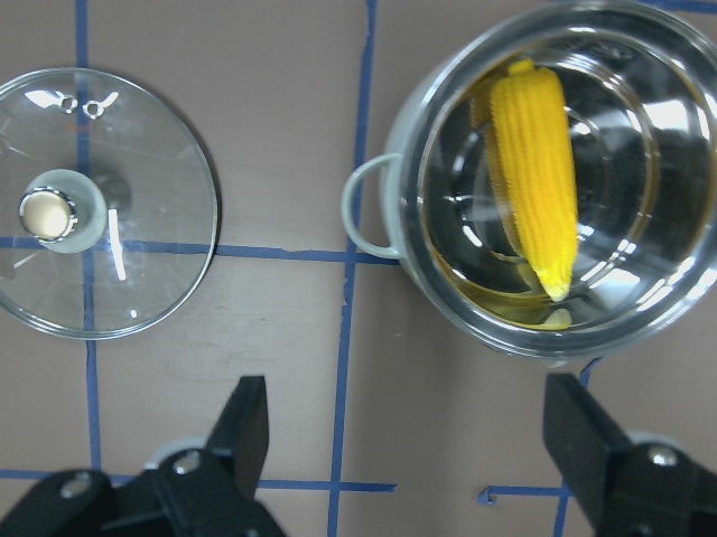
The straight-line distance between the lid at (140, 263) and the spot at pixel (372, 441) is 27.7 centimeters.
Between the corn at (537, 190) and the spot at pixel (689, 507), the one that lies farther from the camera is the corn at (537, 190).
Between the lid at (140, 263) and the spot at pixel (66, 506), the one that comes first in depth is the spot at pixel (66, 506).
